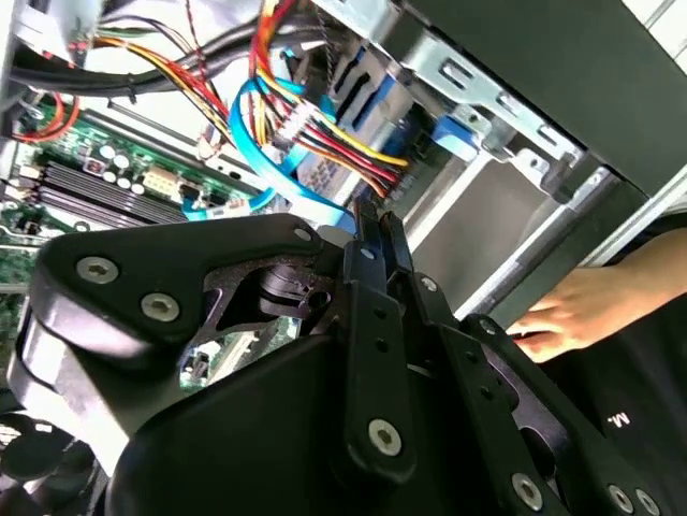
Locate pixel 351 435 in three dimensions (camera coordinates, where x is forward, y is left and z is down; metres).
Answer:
(0.062, -0.001, 0.026)

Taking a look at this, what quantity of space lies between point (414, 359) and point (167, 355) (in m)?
0.060

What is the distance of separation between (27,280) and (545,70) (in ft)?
1.205

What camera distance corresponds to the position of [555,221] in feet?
0.588

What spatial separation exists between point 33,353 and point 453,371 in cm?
7.8

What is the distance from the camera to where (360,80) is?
21.1 cm

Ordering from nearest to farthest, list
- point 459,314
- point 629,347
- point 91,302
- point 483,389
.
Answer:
1. point 91,302
2. point 483,389
3. point 459,314
4. point 629,347

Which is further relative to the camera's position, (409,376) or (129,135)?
(129,135)

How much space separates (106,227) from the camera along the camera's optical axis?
0.304 m

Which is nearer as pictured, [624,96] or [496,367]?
[496,367]

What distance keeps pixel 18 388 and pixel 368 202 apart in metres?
0.117

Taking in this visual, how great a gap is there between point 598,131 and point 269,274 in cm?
12.7

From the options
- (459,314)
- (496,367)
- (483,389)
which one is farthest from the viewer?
(459,314)

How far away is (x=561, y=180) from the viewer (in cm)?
16.6

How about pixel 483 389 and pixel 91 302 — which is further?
pixel 483 389

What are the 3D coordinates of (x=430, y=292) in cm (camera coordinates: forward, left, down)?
(12.4, -2.6, 1.1)

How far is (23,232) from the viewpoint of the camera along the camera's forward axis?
0.950 ft

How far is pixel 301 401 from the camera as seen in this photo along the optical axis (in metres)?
0.073

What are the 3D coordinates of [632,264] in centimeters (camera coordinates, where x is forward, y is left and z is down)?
(45.5, -31.4, 1.0)

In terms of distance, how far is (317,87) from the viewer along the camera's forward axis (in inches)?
5.30

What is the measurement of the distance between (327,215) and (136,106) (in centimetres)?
19.0

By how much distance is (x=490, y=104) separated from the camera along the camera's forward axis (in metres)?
0.141

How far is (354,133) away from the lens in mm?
190
